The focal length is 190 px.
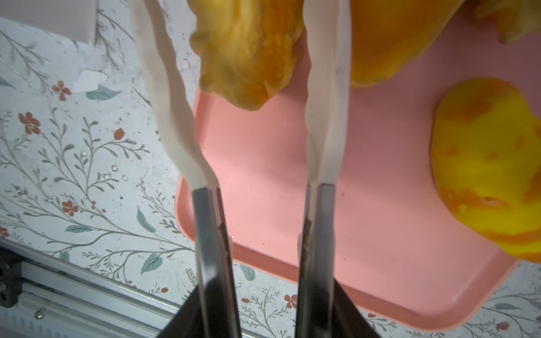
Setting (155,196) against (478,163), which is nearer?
(478,163)

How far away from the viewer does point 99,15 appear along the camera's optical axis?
0.138 meters

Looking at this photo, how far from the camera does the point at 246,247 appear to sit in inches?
6.87

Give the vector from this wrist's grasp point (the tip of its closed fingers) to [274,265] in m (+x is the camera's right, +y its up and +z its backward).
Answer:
(0.006, -0.036, -0.078)

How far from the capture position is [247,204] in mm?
164

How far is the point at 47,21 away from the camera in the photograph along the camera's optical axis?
0.113 meters

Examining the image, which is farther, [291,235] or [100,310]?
[100,310]

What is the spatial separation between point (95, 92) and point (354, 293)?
0.277 metres

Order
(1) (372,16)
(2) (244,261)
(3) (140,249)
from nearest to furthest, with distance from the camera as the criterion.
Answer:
(1) (372,16) < (2) (244,261) < (3) (140,249)

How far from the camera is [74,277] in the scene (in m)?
0.210

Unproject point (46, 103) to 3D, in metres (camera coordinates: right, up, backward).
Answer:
(-0.187, 0.048, -0.159)

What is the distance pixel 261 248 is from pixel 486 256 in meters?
0.188

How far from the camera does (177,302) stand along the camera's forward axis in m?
0.205

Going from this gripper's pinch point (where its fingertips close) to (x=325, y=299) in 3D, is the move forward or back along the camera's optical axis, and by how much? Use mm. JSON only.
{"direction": "back", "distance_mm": 37}

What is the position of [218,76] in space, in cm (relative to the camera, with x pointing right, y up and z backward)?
(-2.4, 3.9, -9.0)

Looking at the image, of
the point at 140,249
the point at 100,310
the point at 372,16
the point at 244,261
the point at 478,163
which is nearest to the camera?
the point at 372,16

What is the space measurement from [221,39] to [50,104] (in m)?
0.179

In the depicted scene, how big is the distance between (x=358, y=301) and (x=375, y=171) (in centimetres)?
11.4

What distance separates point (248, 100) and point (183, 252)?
16.0cm

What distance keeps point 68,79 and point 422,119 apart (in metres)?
0.274

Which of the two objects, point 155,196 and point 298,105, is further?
point 155,196

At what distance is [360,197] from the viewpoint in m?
0.153

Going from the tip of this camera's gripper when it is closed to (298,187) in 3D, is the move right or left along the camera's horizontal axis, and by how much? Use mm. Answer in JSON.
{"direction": "right", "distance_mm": 26}

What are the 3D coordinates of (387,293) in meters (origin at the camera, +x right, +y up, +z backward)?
(0.110, -0.113, -0.176)

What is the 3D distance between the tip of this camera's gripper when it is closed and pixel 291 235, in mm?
77

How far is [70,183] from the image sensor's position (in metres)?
0.178

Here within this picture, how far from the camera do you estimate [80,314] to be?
220mm
